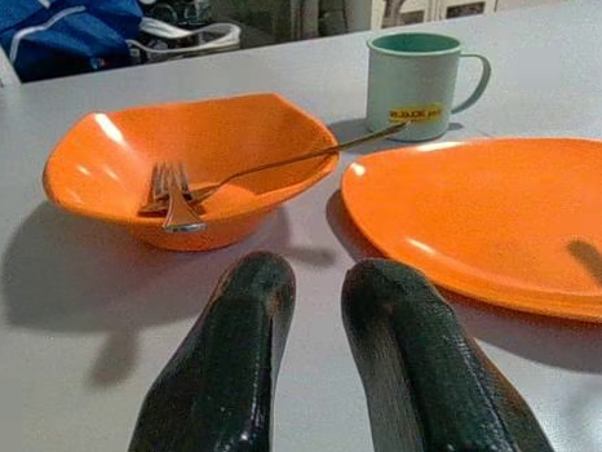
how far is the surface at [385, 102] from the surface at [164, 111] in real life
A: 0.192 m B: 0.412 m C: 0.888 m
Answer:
A
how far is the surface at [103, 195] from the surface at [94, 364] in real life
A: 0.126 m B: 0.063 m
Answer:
A
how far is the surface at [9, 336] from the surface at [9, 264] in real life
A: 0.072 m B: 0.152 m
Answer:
A
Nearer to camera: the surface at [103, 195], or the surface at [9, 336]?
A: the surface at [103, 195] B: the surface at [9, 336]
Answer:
B
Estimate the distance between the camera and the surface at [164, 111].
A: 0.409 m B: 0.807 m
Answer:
A
